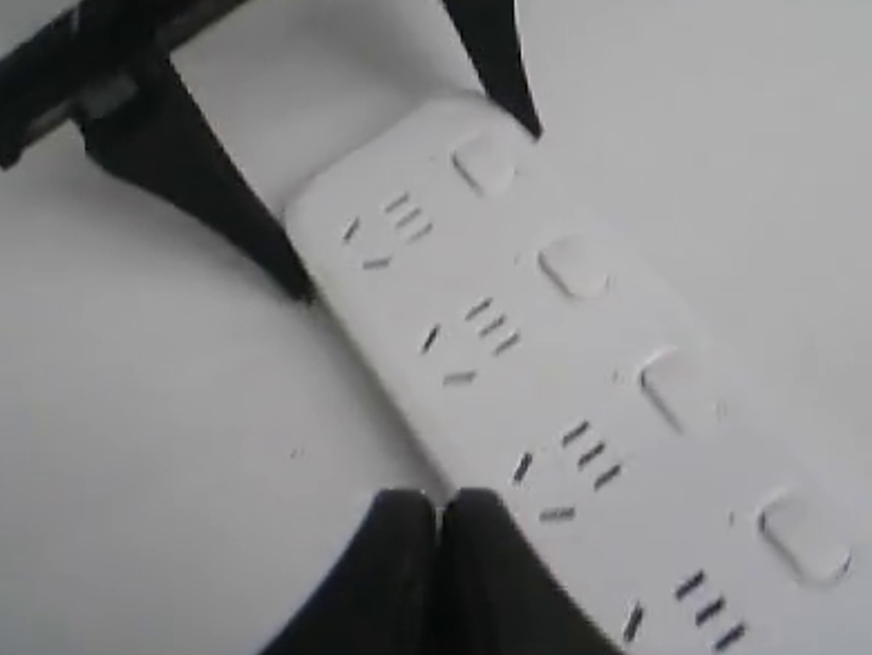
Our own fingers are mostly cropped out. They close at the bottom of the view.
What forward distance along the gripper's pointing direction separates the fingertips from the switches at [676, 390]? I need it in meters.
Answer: Approximately 0.132 meters.
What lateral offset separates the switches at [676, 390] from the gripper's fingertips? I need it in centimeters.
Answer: 5.9 centimeters right.
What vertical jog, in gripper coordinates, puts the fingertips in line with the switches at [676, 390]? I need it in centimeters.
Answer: 3.0 centimeters down.
